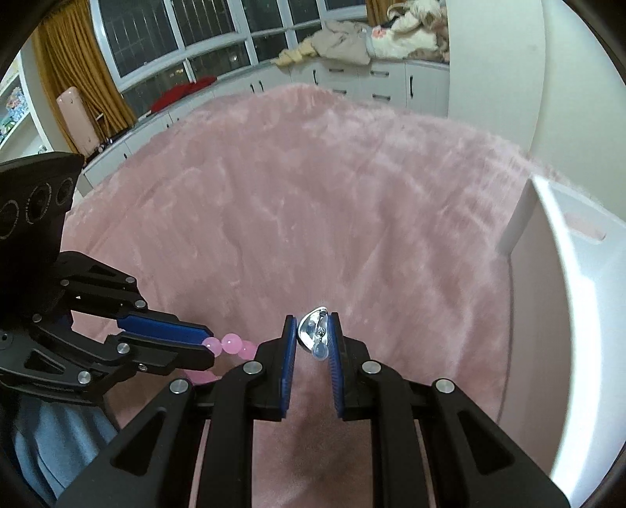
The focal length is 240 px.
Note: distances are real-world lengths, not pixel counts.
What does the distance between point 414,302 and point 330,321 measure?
0.114m

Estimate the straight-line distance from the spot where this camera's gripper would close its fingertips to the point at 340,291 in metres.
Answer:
0.093

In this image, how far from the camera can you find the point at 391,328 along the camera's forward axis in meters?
0.186

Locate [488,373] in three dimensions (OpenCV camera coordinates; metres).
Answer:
(0.140, 0.091, 0.137)

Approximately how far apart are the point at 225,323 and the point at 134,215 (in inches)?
11.95

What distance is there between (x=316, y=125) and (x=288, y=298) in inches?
13.73

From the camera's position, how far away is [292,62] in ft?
4.620

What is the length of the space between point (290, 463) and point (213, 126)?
0.602m

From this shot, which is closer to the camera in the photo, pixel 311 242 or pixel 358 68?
pixel 311 242

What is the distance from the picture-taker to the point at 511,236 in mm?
178

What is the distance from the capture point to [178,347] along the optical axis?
102 mm

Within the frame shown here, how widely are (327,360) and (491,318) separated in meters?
0.149

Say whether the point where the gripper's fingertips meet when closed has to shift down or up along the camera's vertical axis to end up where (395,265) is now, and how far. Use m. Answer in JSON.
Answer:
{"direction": "up", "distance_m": 0.031}

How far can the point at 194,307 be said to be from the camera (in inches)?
9.27

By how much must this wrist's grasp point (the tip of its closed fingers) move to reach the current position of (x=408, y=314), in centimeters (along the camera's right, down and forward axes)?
(8.0, 1.0, 6.0)

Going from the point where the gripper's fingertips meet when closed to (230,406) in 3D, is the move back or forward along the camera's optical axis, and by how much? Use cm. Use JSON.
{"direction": "back", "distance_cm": 7.0}

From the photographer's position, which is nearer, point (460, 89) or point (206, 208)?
point (206, 208)

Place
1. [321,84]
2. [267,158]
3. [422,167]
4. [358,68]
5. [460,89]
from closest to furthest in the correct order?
[422,167], [267,158], [460,89], [358,68], [321,84]

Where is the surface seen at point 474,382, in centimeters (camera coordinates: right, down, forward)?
(12.6, 9.6, 13.8)

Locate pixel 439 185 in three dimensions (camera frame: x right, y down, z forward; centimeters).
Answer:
(15.9, -9.4, 26.2)

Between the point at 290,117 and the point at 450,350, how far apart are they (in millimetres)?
547

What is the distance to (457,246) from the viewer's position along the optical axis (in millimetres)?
209

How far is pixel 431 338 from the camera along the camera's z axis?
0.563 feet

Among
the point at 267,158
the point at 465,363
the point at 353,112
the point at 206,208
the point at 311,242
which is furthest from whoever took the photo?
the point at 353,112

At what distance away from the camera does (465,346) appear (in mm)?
159

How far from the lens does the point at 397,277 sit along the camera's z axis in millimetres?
211
